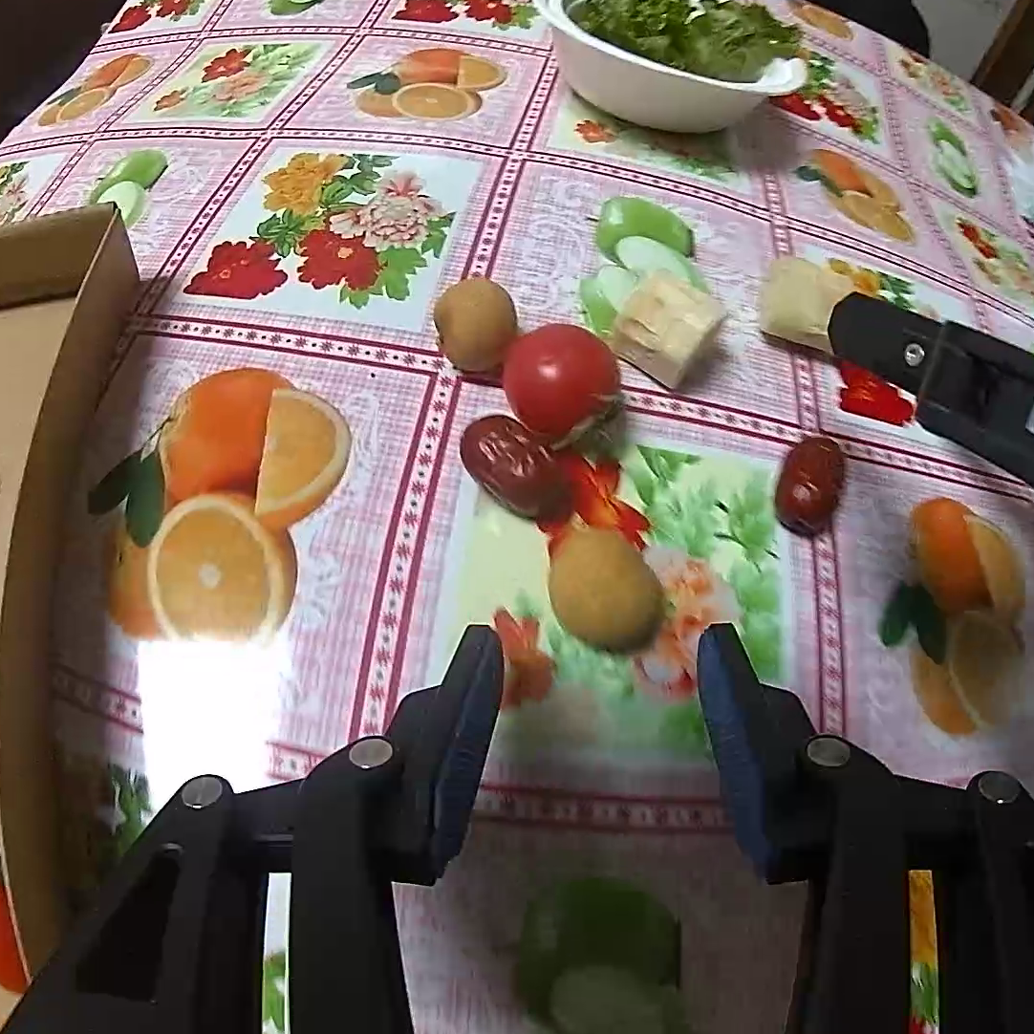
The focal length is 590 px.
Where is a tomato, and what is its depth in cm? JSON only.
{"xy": [561, 380], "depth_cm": 15.0}
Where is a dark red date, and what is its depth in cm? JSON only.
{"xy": [810, 480], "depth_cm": 16.4}
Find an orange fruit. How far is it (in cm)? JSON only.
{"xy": [306, 450], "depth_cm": 15.1}
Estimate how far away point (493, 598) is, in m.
0.146
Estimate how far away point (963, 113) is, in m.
0.367
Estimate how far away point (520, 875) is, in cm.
11.5
